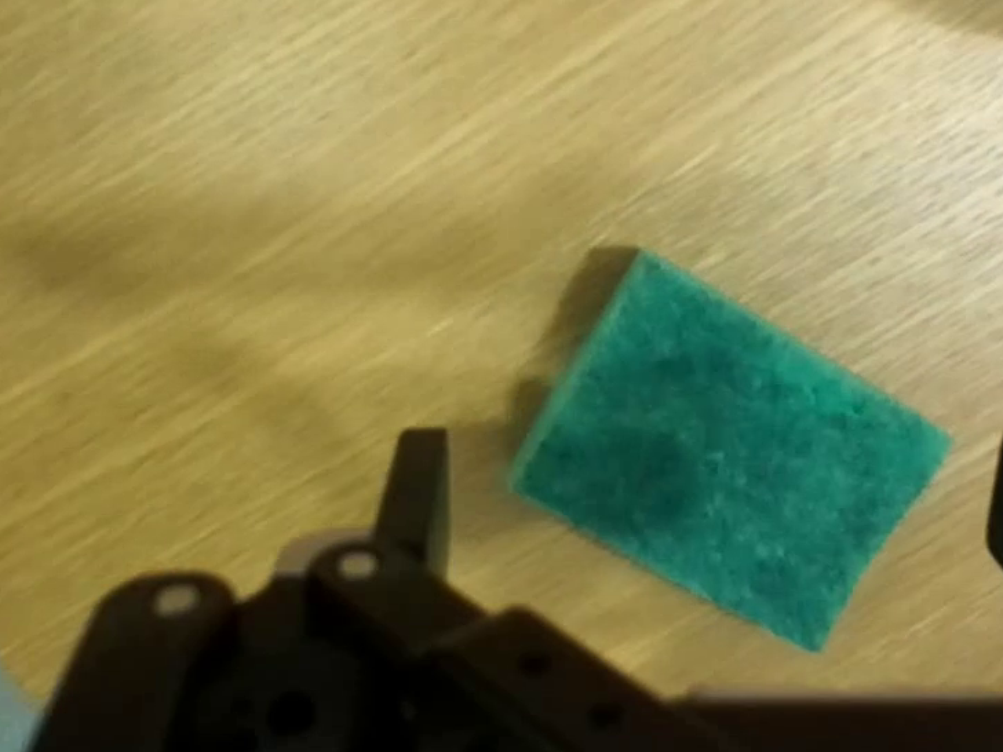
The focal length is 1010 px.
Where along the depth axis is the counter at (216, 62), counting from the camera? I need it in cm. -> 22.2 cm
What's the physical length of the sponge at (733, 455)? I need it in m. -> 0.088 m
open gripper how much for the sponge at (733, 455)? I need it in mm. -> 62 mm
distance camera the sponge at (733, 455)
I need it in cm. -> 22.7 cm
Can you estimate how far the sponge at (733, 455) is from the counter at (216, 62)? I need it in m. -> 0.144 m
